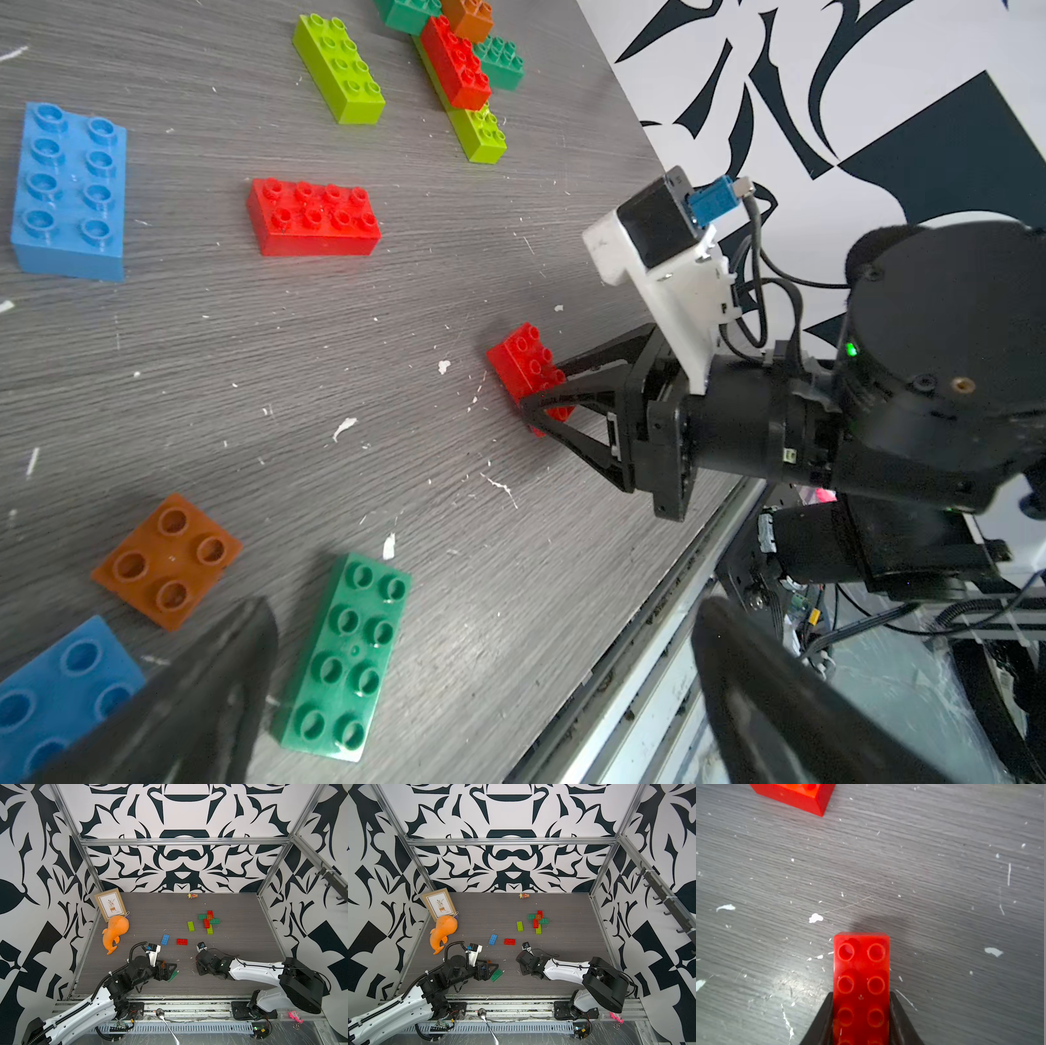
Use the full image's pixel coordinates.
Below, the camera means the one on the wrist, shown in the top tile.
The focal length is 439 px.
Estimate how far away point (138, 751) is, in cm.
6.0
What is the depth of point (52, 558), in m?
0.148
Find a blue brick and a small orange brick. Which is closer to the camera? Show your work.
Blue brick: at (14, 705), depth ≈ 12.0 cm
Small orange brick: at (167, 560), depth ≈ 15.1 cm
Depths: 12.0 < 15.1
Answer: blue brick
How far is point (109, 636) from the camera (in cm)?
13.5
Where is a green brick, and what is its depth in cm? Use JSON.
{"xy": [343, 654], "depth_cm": 17.1}
